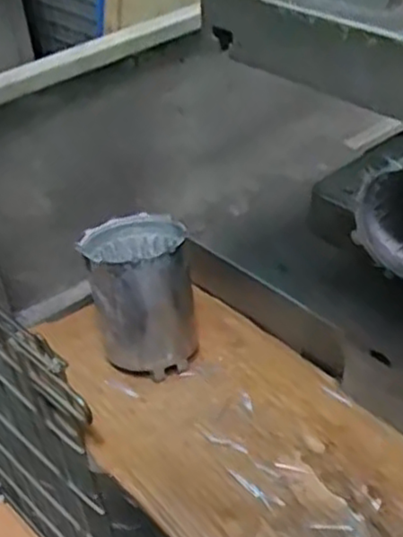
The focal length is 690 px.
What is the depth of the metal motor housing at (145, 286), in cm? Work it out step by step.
Edge pixels: (117, 217), (161, 380)
Physical size ≈ 15.3 cm
Size in pixels = √((161 - 117)² + (380 - 217)²) = 169 px
Distance = focal length × physical size / size in pixels = 690 × 15.3 / 169 = 62.5 cm
